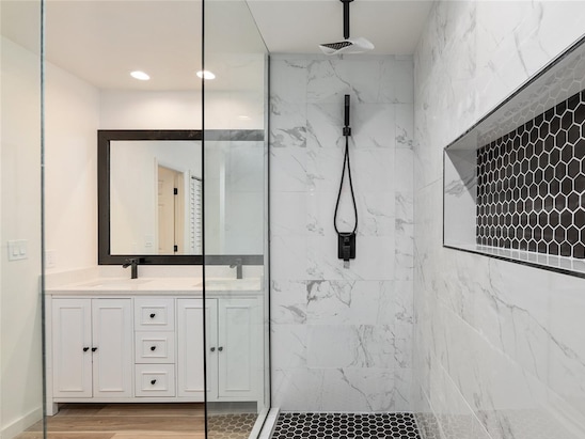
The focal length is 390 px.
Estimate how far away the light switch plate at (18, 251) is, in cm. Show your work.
Endpoints: (17, 240), (17, 260)
Real span: about 5.3 cm
Span in pixels = 260 - 240 = 20 px
Depth = focal length * real span / span in pixels = 390 * 5.3 / 20 = 103.3 cm
